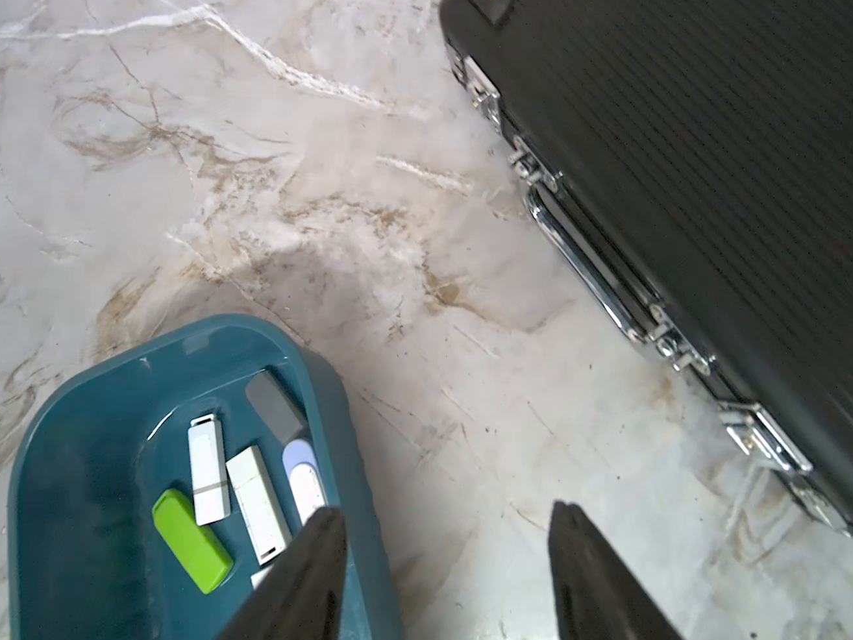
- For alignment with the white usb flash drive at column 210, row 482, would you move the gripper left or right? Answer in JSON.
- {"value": "left"}
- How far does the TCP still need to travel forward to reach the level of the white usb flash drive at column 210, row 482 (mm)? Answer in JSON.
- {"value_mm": 111}
